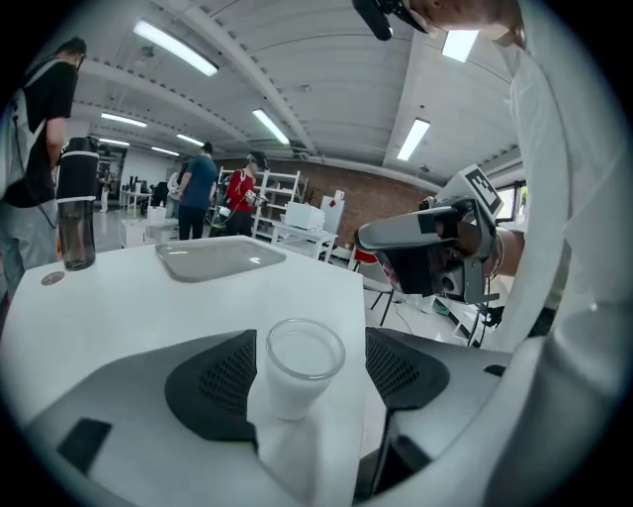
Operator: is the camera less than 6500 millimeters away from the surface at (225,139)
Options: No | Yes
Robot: Yes
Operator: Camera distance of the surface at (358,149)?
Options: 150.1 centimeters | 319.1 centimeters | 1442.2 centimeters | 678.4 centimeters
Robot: 319.1 centimeters
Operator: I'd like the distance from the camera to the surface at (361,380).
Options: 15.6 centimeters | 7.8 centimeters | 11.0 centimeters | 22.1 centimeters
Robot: 15.6 centimeters
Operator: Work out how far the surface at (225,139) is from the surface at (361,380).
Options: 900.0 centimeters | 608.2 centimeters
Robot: 608.2 centimeters
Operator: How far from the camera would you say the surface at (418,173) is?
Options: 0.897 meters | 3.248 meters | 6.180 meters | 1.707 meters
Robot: 3.248 meters
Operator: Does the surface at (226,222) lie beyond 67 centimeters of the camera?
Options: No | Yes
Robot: Yes
